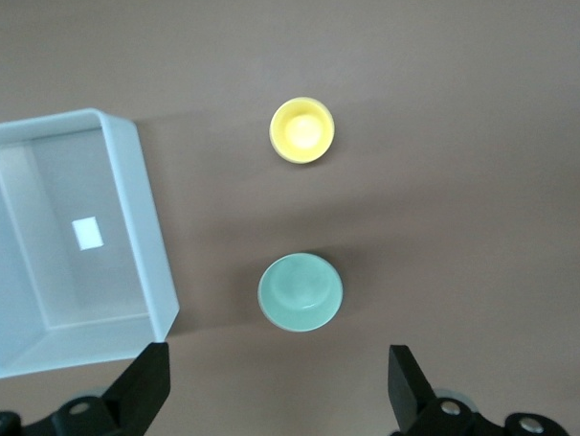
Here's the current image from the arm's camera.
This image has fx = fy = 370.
Right now, the pale mint-green round bowl at (300, 292) is 426mm from the gripper tips.
